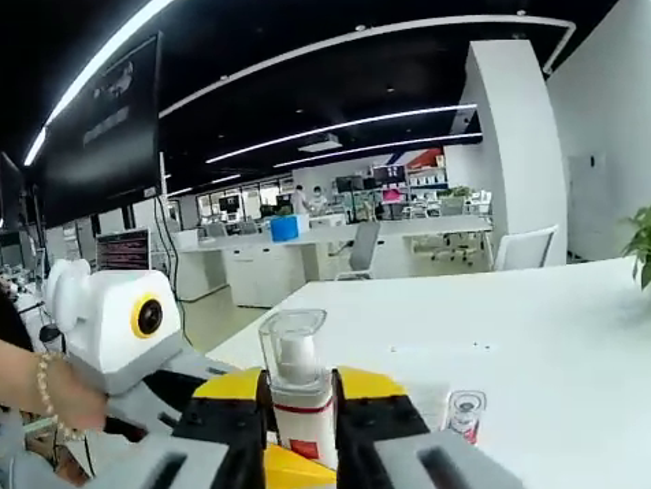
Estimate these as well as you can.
How distant is the surface at 55,248 from the surface at 147,397 in m? Answer in a sentence.
distance from the surface at 147,397 to the surface at 55,248 is roughly 5.833 metres
Does the surface at 78,325 lie beyond 0.06 metres of the camera? Return a boolean.
true
Ranking the surface at 55,248 and the surface at 147,397 by distance from the camera, which comes out farther? Answer in a sentence.
Of the surface at 55,248 and the surface at 147,397, the one farther from the camera is the surface at 55,248.
I need to know which is nearer the camera, the surface at 473,62 or the surface at 126,278. Answer in a sentence.
The surface at 473,62 and the surface at 126,278 differ in depth, and the closer of them is the surface at 126,278.
depth of the surface at 393,91
Report lengths in m. Answer in a sentence.
From the lens, the surface at 393,91 is about 3.781 metres away.
